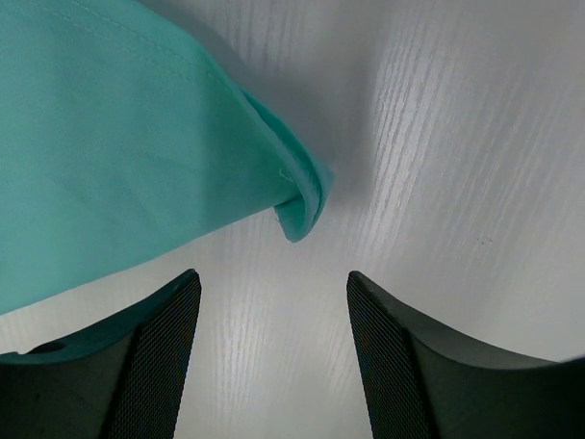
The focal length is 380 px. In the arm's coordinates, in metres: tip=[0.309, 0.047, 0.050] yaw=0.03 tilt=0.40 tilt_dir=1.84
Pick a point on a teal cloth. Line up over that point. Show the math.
Teal cloth: at (117, 146)
Spot straight below the gripper: (280, 231)
Offset right in the picture ≈ -0.069 m
Offset up in the picture ≈ 0.042 m
Picture right, in the arm's axes = (cos(yaw), sin(yaw)) = (cos(0.03), sin(0.03)) = (1.000, 0.030)
Picture up, in the arm's axes = (-sin(yaw), cos(yaw)) = (-0.030, 1.000)
Move = offset right × picture right + offset up × picture up = -0.069 × (1.000, 0.030) + 0.042 × (-0.030, 1.000) = (-0.070, 0.040) m
Target = tip + move = (0.309, 0.047) + (-0.070, 0.040) = (0.239, 0.087) m
Length of the move = √((-0.070)² + 0.040²) = 0.081 m
Lined up to begin with (within 0.02 m)? 0.081 ≥ 0.02, so no
